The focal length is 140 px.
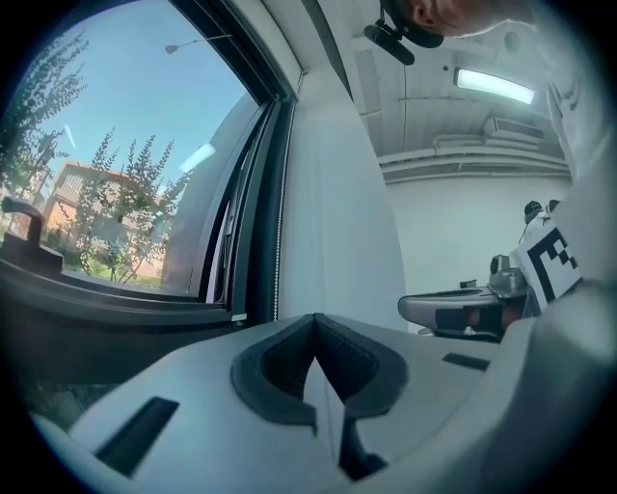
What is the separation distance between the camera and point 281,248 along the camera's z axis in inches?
11.93

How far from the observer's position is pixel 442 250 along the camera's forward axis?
1.292 m

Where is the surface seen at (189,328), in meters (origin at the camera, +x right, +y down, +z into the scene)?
(-0.164, 0.114, 0.149)

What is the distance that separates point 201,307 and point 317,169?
36.1 centimetres

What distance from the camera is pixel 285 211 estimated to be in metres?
0.328

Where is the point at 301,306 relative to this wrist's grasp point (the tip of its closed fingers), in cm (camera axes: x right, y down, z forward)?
(-2.3, 5.7, 14.1)

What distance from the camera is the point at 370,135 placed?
4.643ft

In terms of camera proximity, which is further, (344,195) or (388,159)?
(388,159)

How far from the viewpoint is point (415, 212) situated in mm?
1536

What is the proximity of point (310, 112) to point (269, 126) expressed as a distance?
7.40 inches

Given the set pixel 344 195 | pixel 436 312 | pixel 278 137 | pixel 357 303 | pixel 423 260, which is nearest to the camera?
pixel 436 312

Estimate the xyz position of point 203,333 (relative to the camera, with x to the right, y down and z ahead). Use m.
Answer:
(-0.158, 0.131, 0.169)

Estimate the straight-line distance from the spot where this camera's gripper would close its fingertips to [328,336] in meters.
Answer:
0.024

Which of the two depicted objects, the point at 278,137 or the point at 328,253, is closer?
the point at 328,253

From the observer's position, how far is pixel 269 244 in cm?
28.7

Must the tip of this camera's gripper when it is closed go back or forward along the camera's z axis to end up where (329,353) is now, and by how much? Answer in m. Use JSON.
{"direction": "back", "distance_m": 0.023}

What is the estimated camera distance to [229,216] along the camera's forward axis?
308mm

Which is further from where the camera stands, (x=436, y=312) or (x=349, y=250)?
(x=349, y=250)

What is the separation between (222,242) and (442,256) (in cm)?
193.4

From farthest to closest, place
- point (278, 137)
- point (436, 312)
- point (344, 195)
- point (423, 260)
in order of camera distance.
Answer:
point (423, 260) > point (278, 137) > point (344, 195) > point (436, 312)

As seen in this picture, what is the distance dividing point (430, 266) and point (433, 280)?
15.0cm

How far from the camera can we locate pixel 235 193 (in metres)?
0.322

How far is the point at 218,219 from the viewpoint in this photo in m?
0.295

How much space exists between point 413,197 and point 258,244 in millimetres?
2044

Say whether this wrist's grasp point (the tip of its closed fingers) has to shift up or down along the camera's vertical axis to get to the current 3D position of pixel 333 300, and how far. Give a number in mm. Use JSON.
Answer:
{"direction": "down", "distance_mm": 38}

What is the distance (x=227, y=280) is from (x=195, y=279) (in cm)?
9.3

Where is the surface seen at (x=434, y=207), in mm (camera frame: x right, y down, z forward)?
(1541, -464, 1451)
